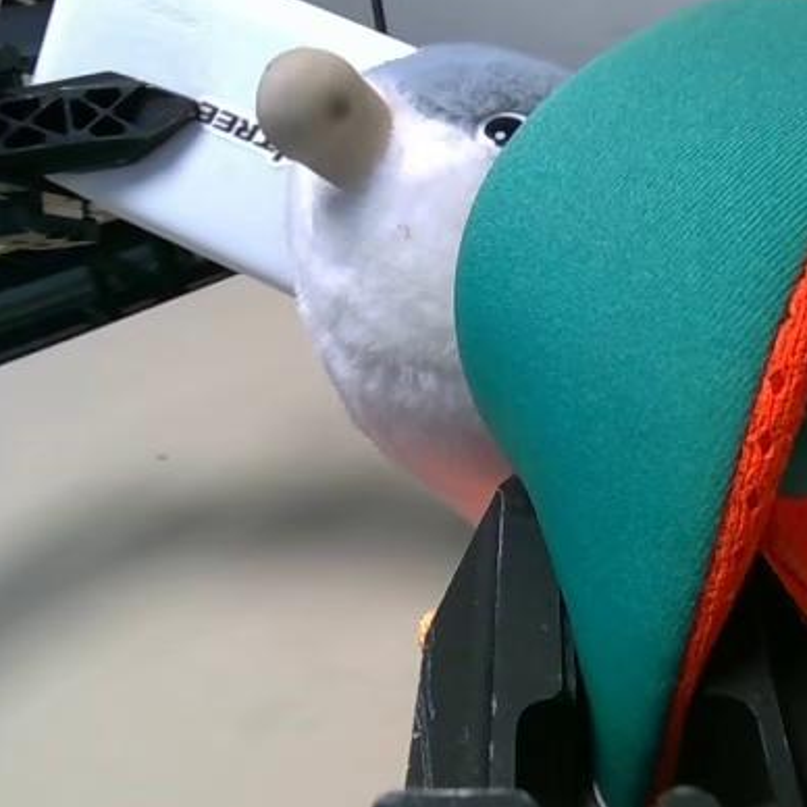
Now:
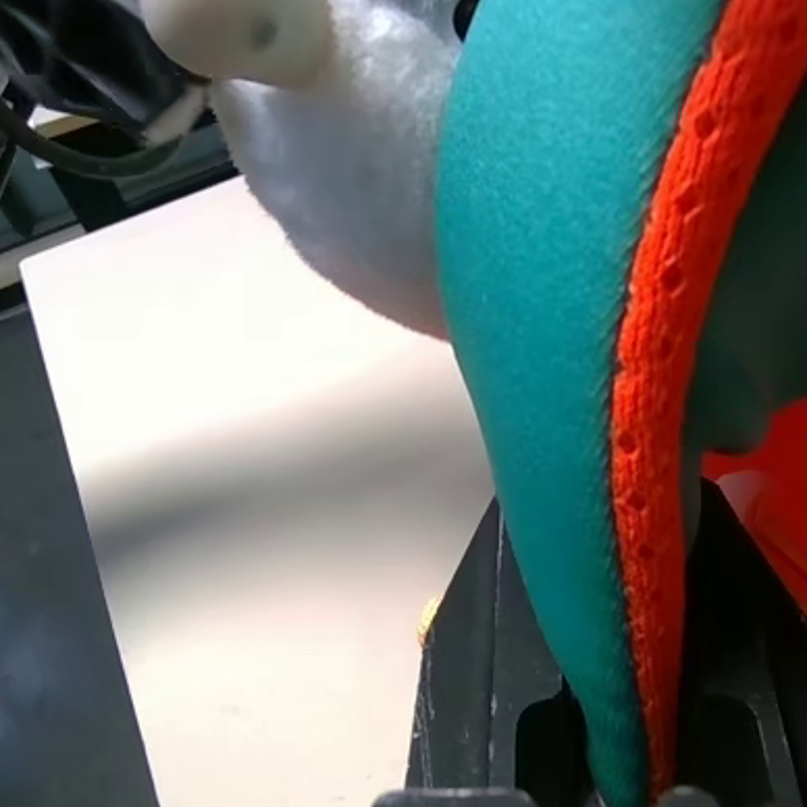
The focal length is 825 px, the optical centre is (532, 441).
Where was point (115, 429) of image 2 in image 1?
out of view
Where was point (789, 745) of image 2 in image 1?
on the gripper
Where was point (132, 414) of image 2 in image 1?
out of view
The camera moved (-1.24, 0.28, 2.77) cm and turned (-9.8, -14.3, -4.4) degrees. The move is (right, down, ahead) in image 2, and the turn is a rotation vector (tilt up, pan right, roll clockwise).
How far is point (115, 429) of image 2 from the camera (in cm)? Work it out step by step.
Match in image 1: out of view, so can't triangulate
Depth by eye ~ 44.0 cm
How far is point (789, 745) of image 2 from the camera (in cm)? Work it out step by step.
Match in image 1: it moves with the camera, so can't triangulate
Depth by eye ~ 7.2 cm
